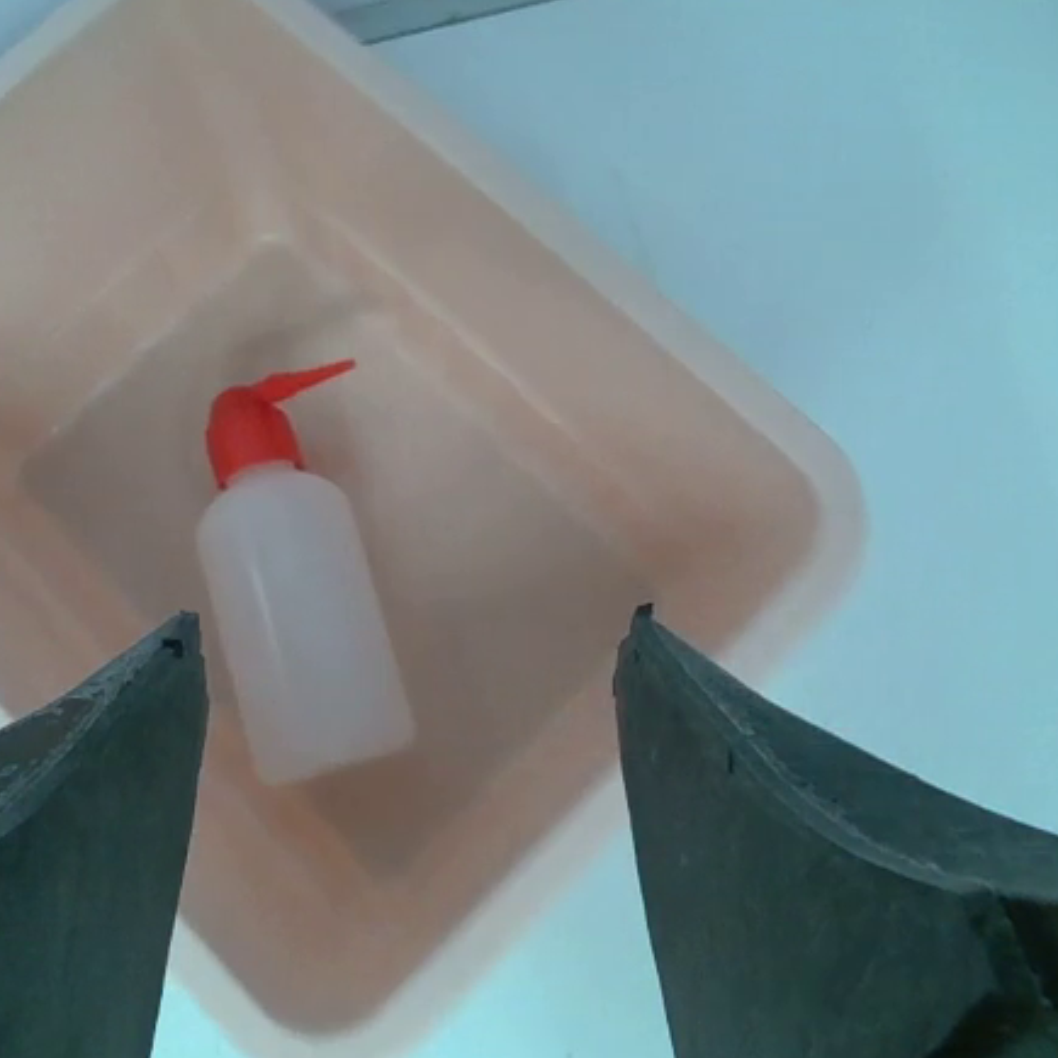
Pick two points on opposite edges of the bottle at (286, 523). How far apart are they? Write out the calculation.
True size ≈ 14.9 cm
Edge pixels: (263, 379), (327, 770)
Size in pixels = √((327 − 263)² + (770 − 379)²) = 396 px
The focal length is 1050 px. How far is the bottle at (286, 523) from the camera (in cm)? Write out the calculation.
Depth = focal length × true size ÷ size in pixels = 1050 × 14.9 ÷ 396 = 39.5 cm
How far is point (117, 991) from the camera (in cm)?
10.4
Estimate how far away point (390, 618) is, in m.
0.416
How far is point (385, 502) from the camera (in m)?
0.427
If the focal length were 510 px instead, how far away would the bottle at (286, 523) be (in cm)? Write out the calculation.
Depth = focal length × true size ÷ size in pixels = 510 × 14.9 ÷ 396 = 19.2 cm
